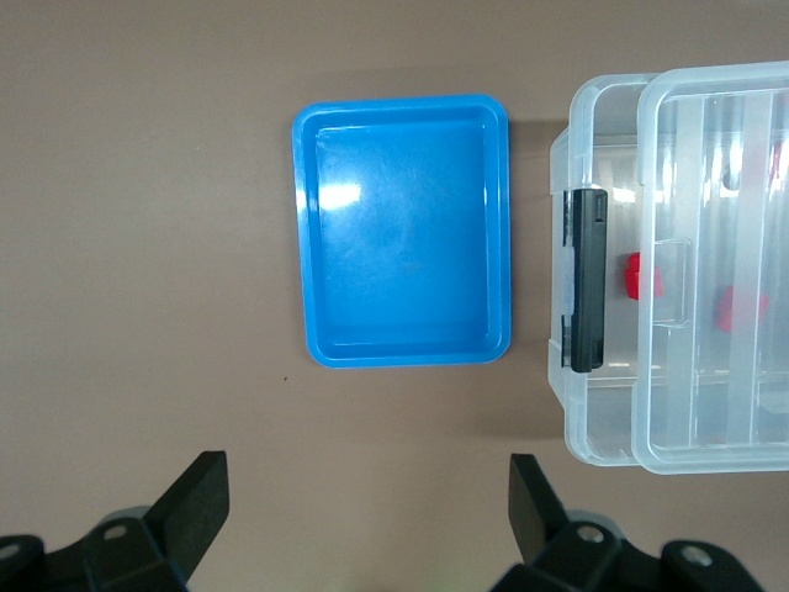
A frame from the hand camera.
**Question:** How wide does the blue tray at (403, 178) measure? Roughly is fine.
**Answer:** roughly 26 cm

**Question:** how far away is the blue tray at (403, 178) from the camera in this shot
Roughly is fine.
**Answer:** I'd say 62 cm.

